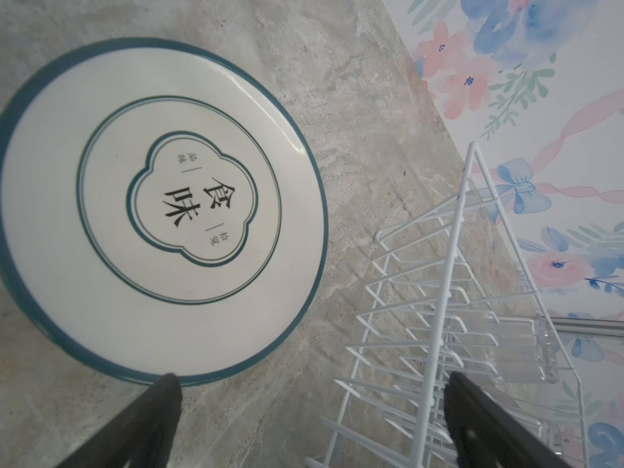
In this picture, the white plate located at (156, 209) is positioned, with respect to the dish rack located at (439, 327), to the left.
The answer for where the white plate located at (156, 209) is vertically in the image relative to the dish rack located at (439, 327) is up.
